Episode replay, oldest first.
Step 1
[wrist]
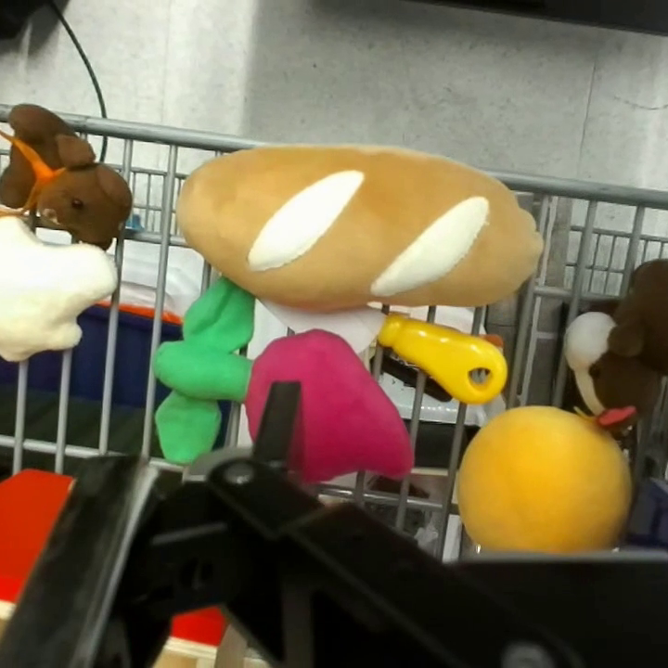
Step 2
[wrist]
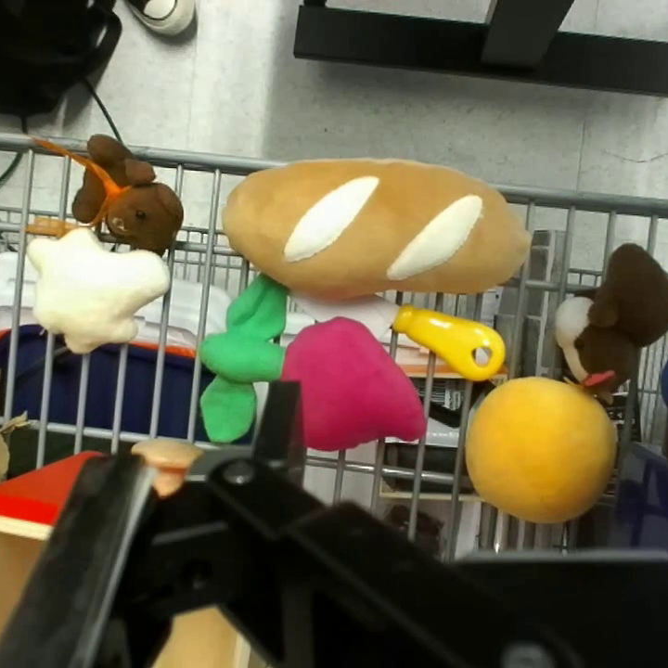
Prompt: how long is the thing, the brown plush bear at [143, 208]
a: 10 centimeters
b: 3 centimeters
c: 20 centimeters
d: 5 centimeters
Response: d

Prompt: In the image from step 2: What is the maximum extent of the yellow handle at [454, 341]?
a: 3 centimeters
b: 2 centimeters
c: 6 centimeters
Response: c

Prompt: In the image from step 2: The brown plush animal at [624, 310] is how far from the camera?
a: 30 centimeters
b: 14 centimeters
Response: a

